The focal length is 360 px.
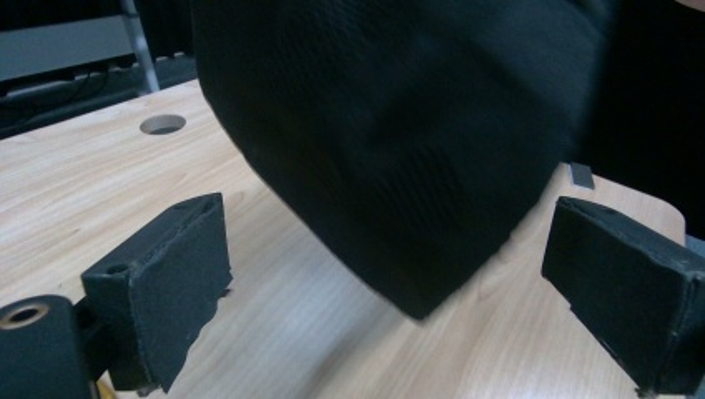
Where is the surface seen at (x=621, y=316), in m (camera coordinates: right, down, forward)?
(0.056, 0.024, 0.075)

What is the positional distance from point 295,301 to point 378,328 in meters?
0.060

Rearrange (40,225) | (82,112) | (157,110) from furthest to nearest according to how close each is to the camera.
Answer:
(82,112) → (157,110) → (40,225)

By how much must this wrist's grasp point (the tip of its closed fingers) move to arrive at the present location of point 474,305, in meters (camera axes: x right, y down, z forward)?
(0.078, 0.068, 0.145)

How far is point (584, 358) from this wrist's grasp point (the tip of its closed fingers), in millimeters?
206

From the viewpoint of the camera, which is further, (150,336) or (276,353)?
(276,353)

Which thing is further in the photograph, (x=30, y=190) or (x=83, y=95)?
(x=83, y=95)

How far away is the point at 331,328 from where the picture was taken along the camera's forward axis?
23.8 cm

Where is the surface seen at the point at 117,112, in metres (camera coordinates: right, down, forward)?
(-0.289, -0.108, 0.440)

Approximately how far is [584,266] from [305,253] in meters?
0.223

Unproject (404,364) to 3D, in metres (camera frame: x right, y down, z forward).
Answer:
(0.032, 0.102, 0.222)

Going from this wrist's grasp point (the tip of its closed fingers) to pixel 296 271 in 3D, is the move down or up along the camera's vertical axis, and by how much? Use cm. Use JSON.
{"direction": "down", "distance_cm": 4.7}

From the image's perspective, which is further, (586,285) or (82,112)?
(82,112)

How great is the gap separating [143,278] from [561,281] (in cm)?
9.7

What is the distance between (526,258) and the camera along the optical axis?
0.974 ft

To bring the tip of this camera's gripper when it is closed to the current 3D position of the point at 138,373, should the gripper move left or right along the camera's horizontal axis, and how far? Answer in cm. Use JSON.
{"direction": "left", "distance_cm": 4.9}

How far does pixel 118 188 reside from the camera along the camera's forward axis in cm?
33.2

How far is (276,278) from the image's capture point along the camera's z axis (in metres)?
0.266

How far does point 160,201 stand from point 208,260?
0.892 feet

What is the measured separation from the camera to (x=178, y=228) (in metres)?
0.078

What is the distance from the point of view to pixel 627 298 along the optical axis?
0.238 feet

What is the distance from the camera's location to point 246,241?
0.291 metres

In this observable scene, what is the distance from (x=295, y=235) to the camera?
0.301 meters

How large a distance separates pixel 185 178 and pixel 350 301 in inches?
8.16

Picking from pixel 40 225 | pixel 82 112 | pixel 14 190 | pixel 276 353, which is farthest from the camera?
pixel 82 112

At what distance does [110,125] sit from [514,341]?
0.462 metres

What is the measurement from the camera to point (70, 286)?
0.248 metres
